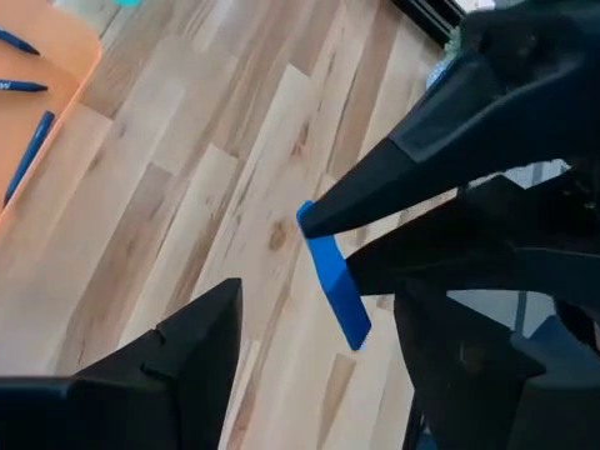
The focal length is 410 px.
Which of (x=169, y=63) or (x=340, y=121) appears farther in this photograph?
(x=340, y=121)

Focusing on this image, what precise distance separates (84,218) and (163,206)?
6.9 cm

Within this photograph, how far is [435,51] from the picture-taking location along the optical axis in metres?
0.641

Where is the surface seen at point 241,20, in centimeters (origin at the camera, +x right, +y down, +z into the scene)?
(-6.7, -23.4, 46.2)

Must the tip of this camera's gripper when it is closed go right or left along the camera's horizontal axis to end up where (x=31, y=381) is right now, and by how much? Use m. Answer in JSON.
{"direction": "left", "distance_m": 0.032}

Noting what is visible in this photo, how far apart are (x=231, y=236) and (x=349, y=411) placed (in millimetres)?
242

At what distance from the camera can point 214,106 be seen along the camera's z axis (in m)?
0.429

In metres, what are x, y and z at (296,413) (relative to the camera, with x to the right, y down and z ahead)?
(-0.004, 0.200, 0.427)

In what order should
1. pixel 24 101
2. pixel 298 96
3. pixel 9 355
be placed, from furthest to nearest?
1. pixel 298 96
2. pixel 24 101
3. pixel 9 355

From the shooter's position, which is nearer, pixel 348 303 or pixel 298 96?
pixel 348 303

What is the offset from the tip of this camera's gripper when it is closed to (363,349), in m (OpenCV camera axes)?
(0.068, 0.129, 0.375)

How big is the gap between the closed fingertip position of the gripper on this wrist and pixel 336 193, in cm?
3.0

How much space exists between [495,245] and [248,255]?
0.329 meters

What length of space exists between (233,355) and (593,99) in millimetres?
94

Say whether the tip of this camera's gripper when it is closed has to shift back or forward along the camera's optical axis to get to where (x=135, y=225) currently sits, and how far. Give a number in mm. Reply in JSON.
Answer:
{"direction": "forward", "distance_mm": 260}

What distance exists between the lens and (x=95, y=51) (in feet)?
1.217

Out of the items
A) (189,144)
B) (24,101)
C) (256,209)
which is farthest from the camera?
(256,209)

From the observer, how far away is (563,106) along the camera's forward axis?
8.7 cm

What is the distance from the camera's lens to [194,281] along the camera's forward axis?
39.1 centimetres

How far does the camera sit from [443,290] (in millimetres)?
123

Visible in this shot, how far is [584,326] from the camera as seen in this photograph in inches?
6.09

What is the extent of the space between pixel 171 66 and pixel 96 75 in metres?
0.074

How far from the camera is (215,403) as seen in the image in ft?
0.252

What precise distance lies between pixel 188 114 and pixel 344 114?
20.6 centimetres

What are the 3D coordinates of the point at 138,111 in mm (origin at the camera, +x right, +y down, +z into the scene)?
(-156, -109, 385)

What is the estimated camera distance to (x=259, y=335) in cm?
41.7
